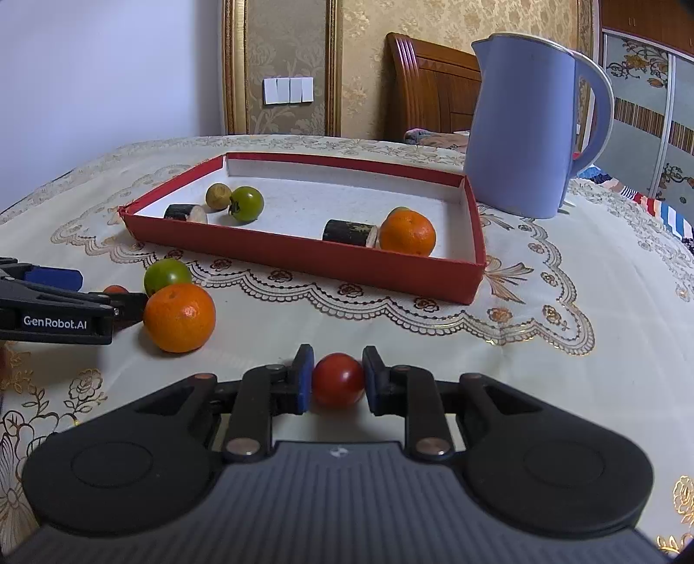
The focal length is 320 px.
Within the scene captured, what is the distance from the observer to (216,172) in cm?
39.5

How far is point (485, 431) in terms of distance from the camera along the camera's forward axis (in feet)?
0.20

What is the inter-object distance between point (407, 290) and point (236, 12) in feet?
3.32

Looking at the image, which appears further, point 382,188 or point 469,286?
point 382,188

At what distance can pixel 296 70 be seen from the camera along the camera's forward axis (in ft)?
3.03

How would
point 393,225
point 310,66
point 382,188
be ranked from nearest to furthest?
point 393,225 < point 382,188 < point 310,66

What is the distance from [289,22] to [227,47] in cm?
22.8

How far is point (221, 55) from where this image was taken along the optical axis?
0.79 meters

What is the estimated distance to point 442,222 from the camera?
0.31 meters

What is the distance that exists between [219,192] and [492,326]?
282 mm

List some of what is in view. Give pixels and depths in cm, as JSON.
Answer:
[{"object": "small red tomato", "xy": [338, 382], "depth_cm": 12.3}, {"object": "orange", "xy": [180, 317], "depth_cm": 16.0}]

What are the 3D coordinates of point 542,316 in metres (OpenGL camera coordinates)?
(0.149, -0.030, -0.199)

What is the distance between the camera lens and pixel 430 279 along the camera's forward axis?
0.21 m

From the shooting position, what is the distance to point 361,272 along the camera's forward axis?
0.22m

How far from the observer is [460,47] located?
1194 mm

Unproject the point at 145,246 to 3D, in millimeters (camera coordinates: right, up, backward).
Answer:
(-183, 28, -272)

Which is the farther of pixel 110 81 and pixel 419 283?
pixel 110 81

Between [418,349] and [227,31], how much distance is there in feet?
3.40
